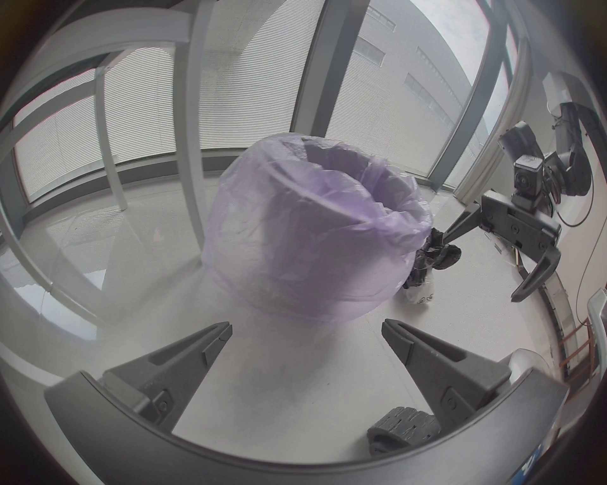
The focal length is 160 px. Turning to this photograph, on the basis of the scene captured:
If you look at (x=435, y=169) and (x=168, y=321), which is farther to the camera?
(x=435, y=169)

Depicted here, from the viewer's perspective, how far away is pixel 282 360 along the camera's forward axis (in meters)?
0.232

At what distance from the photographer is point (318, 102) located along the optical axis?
1.385 feet

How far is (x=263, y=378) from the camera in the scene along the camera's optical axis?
0.677 ft

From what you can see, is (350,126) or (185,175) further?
(350,126)

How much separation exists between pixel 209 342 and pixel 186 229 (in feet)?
1.260

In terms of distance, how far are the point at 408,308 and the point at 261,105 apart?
31.92 inches

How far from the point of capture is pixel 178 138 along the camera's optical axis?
148mm

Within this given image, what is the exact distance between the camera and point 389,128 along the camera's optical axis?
2.487 feet

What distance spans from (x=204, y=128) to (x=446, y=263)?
847 mm

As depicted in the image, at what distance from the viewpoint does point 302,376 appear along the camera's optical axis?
221mm

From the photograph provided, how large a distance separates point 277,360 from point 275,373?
0.020 metres

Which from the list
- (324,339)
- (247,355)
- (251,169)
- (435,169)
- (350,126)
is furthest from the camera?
(435,169)

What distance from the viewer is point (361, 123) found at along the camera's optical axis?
0.691m

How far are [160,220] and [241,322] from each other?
0.348 meters

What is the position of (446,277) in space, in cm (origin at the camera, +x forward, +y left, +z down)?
(47.0, -51.7, 12.2)

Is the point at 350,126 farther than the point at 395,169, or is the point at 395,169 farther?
the point at 350,126

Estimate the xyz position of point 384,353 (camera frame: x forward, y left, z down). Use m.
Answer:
(0.271, -0.163, 0.221)

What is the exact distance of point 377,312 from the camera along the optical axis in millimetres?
332

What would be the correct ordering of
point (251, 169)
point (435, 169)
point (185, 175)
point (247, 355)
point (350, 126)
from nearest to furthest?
point (251, 169) → point (185, 175) → point (247, 355) → point (350, 126) → point (435, 169)

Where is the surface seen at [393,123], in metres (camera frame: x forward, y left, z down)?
(0.737, -0.519, -0.695)

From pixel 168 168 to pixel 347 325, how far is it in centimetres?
72.8

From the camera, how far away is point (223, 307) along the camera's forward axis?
0.262 m
